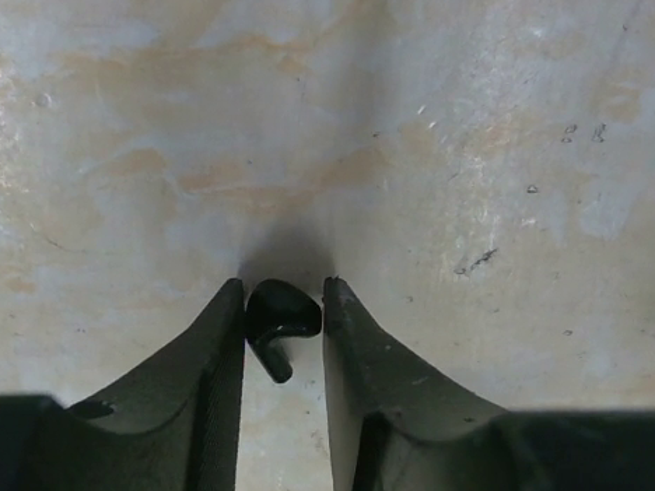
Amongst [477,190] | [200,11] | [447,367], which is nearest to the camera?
[200,11]

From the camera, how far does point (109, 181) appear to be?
0.137 meters

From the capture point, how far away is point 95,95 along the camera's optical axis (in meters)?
0.128

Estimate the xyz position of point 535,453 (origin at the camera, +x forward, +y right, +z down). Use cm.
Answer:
(4.1, 1.3, 1.3)

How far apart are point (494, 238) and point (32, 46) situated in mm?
115

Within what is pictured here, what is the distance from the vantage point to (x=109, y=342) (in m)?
0.156

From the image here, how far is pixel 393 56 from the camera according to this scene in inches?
5.12

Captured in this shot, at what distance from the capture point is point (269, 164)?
13.9 cm

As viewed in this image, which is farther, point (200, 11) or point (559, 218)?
point (559, 218)

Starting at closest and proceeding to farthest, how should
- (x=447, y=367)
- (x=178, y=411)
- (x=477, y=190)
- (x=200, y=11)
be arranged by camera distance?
(x=178, y=411) < (x=200, y=11) < (x=477, y=190) < (x=447, y=367)

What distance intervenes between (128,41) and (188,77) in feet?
0.048

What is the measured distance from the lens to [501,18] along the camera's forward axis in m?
0.129

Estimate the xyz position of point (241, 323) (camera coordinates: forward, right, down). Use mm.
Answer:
(139, -20, 18)

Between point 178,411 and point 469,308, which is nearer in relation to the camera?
point 178,411

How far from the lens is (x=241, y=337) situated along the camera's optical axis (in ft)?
0.458

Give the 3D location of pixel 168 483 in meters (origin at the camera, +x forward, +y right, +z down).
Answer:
(0.064, -0.017, 0.025)

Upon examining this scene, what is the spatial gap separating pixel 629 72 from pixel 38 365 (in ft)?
0.531

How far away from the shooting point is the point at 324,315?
0.477 ft

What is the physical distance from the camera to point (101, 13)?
121mm

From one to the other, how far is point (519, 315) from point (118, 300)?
0.104 m

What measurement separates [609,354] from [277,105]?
0.112 metres

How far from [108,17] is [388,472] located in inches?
4.06

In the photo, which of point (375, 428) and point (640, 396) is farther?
point (640, 396)
